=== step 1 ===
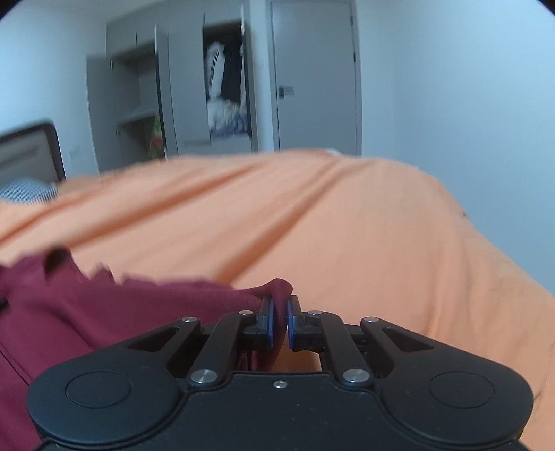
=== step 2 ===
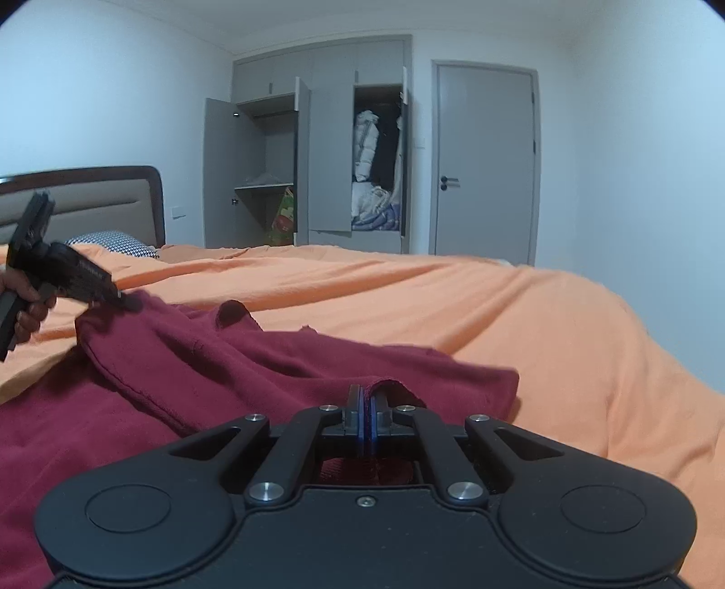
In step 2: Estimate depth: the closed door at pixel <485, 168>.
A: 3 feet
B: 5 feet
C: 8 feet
C
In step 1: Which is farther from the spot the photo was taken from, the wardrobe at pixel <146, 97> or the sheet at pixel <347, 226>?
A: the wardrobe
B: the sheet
A
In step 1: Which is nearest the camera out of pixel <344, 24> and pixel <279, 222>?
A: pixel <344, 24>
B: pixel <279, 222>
B
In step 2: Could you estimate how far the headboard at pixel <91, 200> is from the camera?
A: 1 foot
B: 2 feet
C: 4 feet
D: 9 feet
C
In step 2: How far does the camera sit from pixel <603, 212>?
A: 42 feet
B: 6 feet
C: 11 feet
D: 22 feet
B
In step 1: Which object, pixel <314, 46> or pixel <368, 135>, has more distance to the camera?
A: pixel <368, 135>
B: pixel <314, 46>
A
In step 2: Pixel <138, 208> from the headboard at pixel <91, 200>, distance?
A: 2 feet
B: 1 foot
B
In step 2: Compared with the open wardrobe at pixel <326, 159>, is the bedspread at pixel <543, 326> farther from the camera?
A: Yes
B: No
B
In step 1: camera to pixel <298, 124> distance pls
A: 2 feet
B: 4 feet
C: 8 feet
C
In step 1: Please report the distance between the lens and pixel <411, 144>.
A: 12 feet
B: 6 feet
B
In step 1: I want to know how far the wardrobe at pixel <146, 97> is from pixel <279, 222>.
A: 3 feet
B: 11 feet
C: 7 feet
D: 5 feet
B
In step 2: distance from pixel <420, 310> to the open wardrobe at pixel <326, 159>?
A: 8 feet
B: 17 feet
A
